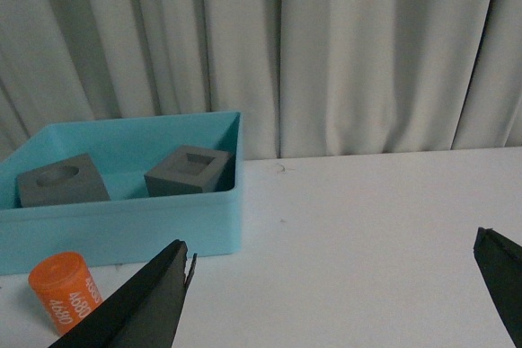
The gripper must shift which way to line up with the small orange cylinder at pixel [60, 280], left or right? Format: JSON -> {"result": "left"}
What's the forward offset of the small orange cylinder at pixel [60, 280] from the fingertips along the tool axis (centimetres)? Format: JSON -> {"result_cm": 14.9}
